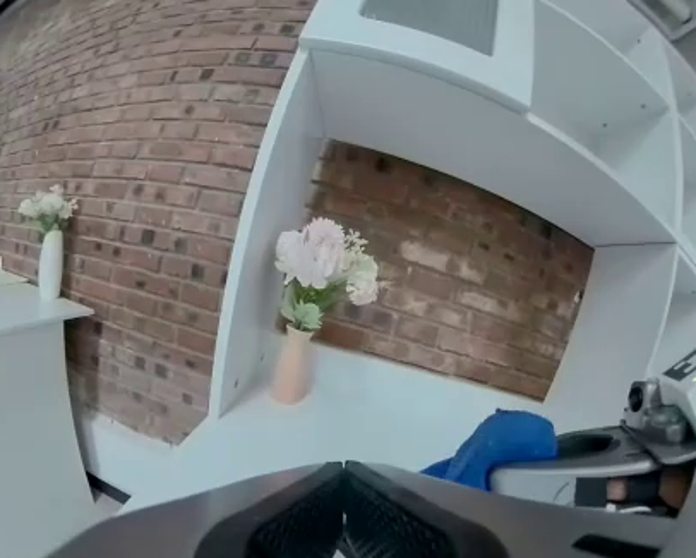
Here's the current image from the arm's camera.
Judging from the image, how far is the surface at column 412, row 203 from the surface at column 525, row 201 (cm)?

approx. 25.2 centimeters

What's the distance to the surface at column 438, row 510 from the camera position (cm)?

approx. 5.2 centimeters

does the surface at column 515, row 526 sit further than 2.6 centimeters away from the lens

yes

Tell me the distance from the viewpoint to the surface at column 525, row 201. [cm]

approx. 51.2 centimeters

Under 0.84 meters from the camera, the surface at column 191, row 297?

yes

